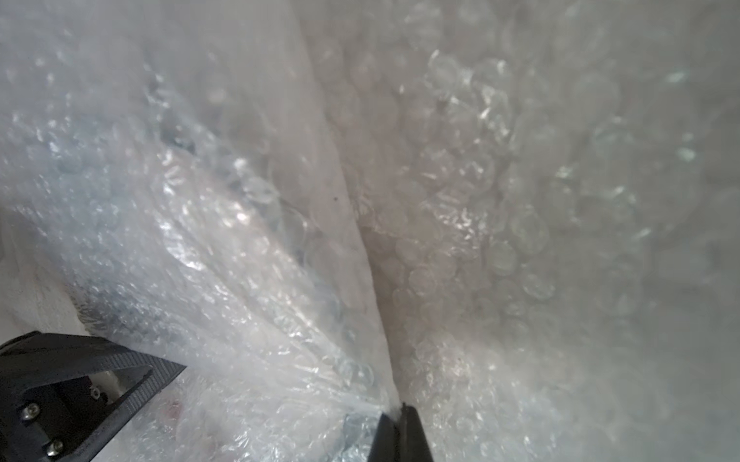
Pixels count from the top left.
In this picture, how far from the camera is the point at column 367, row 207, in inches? About 4.2 in.
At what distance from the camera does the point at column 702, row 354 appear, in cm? About 7.4 cm.
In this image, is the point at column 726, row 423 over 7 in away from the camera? No.
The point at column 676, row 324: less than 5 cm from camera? No.
